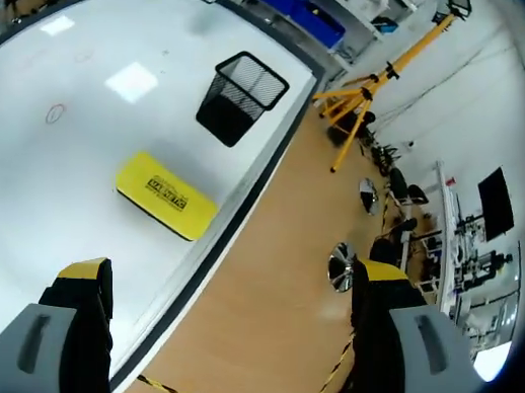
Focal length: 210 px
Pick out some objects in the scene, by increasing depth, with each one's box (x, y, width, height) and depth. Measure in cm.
yellow magnetic eraser: [116, 152, 102, 88]; 20.9 cm
black mesh pen holder: [196, 52, 93, 95]; 28.6 cm
blue plastic bin: [291, 4, 55, 45]; 127.3 cm

